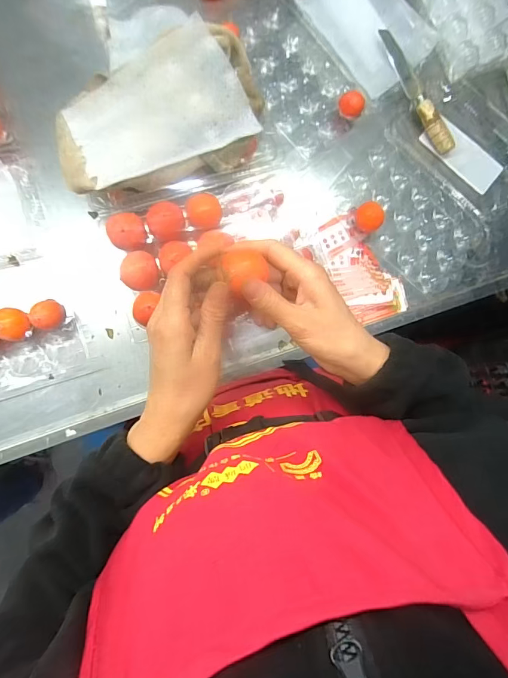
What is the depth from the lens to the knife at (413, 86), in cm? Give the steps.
Opposite edges: (381, 29), (449, 154)
True span across the line of sight ≈ 21.5 cm
Apparent span = √((449 - 381)² + (154 - 29)²) = 142 px
Focal length ≈ 400 px
Depth = focal length · true span / apparent span = 400 · 21.5 / 142 = 60.6 cm
